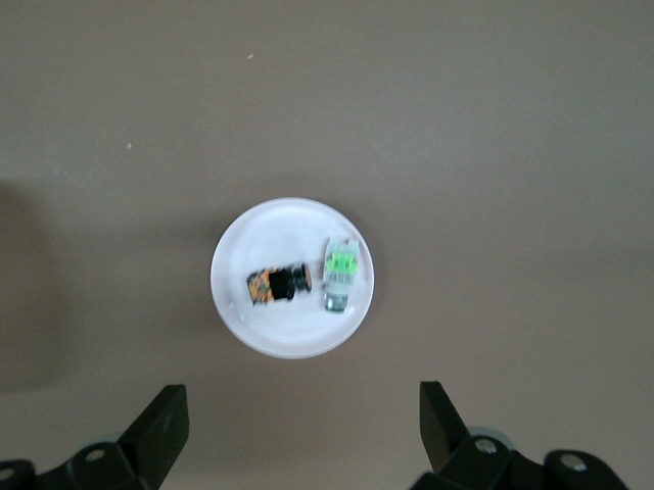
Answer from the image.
[INFO] the plate @ (290,338) range from camera: 47.0 cm
[INFO] distance from the spot at pixel (463,390) to the plate @ (290,338): 22.3 cm
[INFO] Euclidean the spot at pixel (592,30)–the switch @ (276,286): 43.6 cm
[INFO] depth reading for the spot at pixel (463,390): 48.6 cm
[INFO] the switch @ (276,286) distance to camera: 43.3 cm
